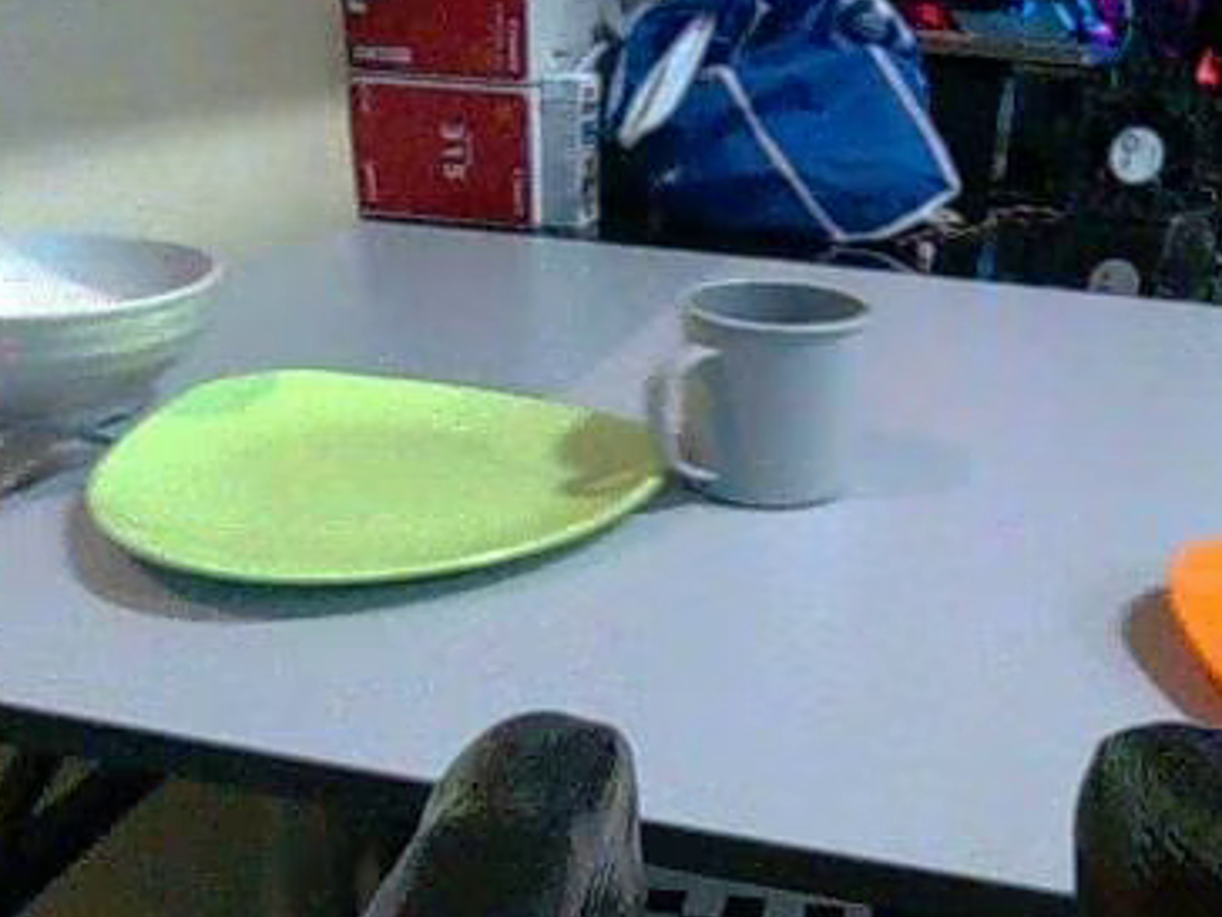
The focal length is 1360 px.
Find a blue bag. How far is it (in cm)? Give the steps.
Position in the image: (773, 102)
Edges: (606, 70), (927, 96)
Size in pixels = √((927 − 606)² + (96 − 70)²) = 322 px
True size ≈ 24.2 cm
Depth = focal length × true size / size in pixels = 1360 × 24.2 / 322 = 102.2 cm
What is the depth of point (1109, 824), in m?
0.095
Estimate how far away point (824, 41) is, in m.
1.009
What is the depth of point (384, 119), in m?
1.002
